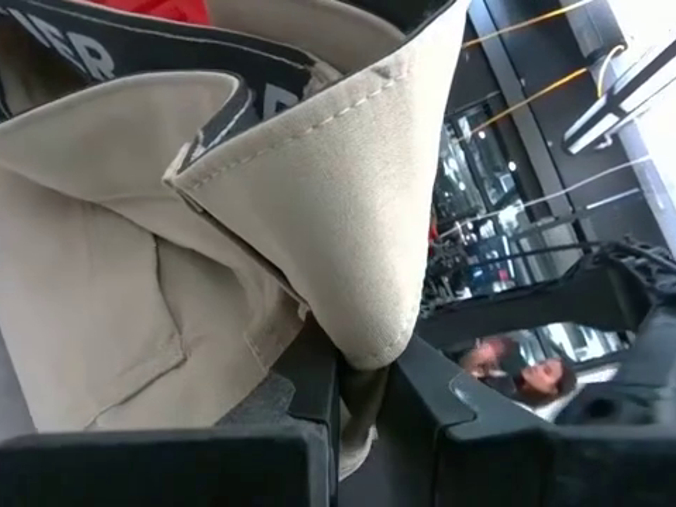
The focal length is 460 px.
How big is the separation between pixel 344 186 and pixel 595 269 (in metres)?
0.454

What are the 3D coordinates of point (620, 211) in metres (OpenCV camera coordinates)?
(1.994, -0.294, 3.328)

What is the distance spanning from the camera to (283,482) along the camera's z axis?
36 mm

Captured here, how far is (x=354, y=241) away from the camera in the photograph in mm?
77

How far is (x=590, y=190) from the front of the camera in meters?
3.334

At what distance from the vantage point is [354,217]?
7.5cm

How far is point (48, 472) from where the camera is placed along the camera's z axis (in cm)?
3.4

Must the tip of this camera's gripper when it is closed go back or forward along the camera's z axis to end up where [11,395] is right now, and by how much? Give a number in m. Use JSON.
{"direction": "forward", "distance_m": 0.117}

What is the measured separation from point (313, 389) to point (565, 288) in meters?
0.465

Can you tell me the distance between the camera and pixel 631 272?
422 millimetres

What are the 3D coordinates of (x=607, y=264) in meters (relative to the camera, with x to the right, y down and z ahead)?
(0.256, 0.010, 0.446)

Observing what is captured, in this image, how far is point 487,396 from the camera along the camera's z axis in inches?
2.65

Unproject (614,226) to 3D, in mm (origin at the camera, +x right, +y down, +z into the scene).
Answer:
(1956, -194, 3329)

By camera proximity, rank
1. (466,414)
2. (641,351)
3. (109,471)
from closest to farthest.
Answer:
(109,471) → (466,414) → (641,351)

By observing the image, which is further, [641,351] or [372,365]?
[641,351]

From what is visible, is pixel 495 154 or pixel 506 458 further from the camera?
pixel 495 154

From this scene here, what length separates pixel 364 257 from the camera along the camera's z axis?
7.9 cm

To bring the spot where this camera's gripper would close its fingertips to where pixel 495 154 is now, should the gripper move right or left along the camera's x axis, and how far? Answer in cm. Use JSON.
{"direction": "right", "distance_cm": 112.8}

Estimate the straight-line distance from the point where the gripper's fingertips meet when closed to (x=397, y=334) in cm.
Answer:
2.4

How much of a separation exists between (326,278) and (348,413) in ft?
0.103

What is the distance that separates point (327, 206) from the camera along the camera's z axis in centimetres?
7.3

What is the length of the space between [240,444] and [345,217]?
0.151ft

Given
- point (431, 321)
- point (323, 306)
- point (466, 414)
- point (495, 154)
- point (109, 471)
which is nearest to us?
point (109, 471)

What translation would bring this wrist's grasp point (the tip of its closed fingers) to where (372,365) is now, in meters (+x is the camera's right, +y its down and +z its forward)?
(0.003, 0.002, -0.020)

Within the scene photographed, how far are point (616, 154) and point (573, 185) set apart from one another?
359 mm

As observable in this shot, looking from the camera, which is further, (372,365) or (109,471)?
(372,365)

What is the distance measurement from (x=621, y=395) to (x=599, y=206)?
3.505m
